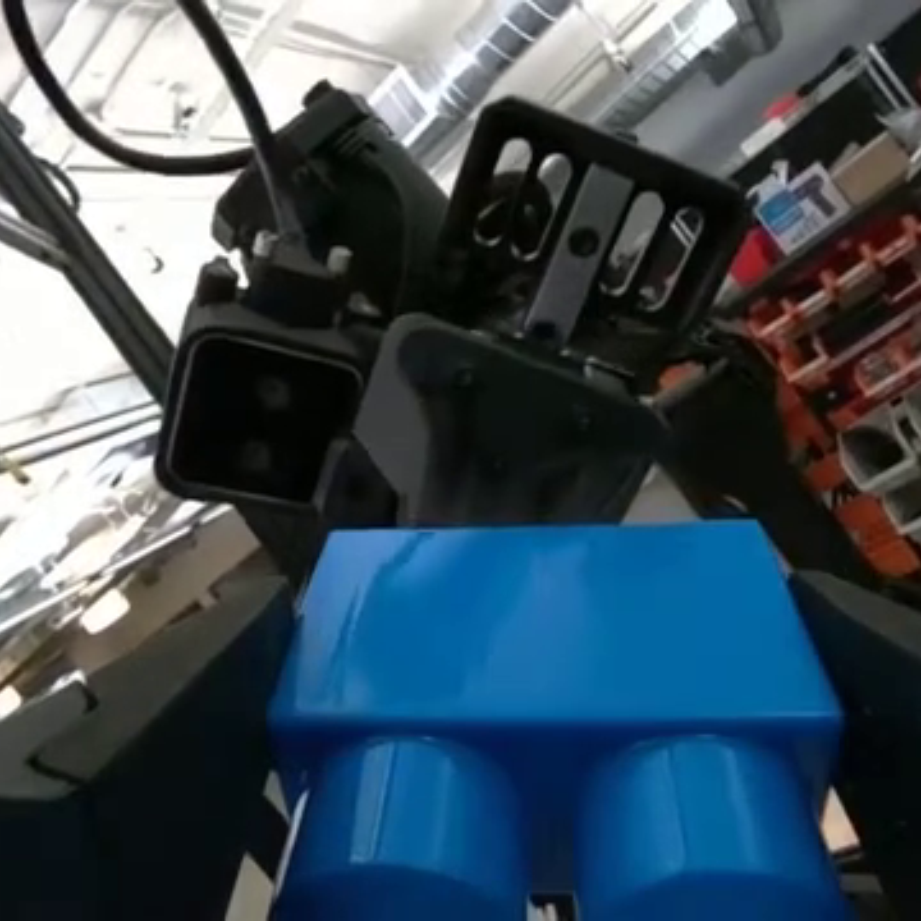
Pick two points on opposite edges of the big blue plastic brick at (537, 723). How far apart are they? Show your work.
Actual size ≈ 6.0 cm
Opposite edges: (275, 727), (837, 719)
Apparent size = √((837 - 275)² + (727 - 719)²) = 562 px
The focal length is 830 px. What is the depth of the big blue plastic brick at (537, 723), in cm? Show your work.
Depth = focal length · actual size / apparent size = 830 · 6.0 / 562 = 8.9 cm
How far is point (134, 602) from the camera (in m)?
5.614
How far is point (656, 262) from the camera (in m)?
0.189
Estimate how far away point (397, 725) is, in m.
0.089
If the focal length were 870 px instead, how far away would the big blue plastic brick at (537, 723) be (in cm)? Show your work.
Depth = focal length · actual size / apparent size = 870 · 6.0 / 562 = 9.3 cm
